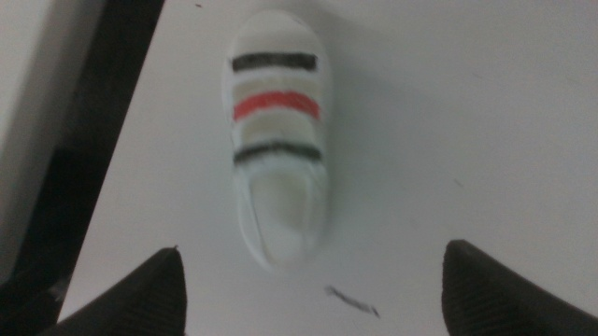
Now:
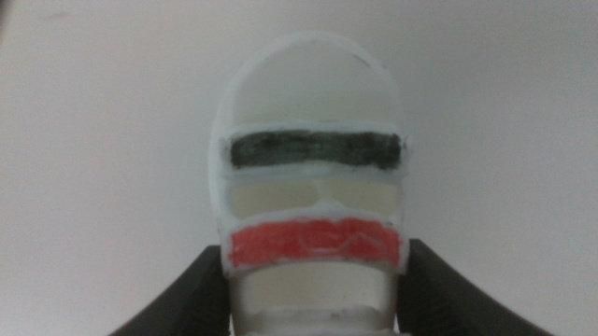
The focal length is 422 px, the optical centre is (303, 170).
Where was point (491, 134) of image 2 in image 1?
[582, 109]
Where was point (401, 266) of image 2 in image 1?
on the gripper
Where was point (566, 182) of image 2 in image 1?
out of view
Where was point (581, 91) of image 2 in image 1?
out of view
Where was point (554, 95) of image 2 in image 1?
out of view
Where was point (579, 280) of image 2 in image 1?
out of view
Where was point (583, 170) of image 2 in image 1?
out of view
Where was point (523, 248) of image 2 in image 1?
out of view
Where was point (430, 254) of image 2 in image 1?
on the gripper
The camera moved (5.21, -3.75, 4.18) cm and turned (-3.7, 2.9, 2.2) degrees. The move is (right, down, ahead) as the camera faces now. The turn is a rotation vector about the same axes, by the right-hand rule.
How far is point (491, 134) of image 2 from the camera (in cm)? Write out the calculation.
In image 1: (582, 109)
Lens distortion: small
Corrected for the turn = (582, 109) rotated by (3.7, -2.9, -2.2) degrees = (552, 73)
Parallax in x = 552 - 491 = 61 px
Pixels from centre = 552 - 303 = 249 px
Depth = (focal length × move right - pixels from centre × move ahead) / parallax = (422 × 5.21 - 249 × 4.18) / 61 = (2198.62 - 1040.82) / 61 = 1157.8 / 61 = 19.0 cm
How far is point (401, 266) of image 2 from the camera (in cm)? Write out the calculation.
In image 1: it moves with the camera, so can't triangulate
Depth ≈ 11.1 cm
